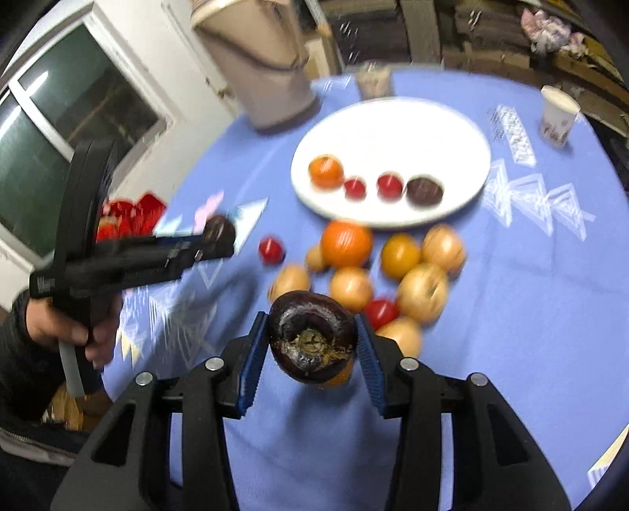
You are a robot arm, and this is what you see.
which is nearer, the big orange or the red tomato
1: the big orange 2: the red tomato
1
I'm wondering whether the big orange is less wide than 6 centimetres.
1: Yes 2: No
1
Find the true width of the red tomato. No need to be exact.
3 centimetres.
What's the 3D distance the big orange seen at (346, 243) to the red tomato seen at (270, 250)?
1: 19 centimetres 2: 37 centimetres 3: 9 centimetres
3
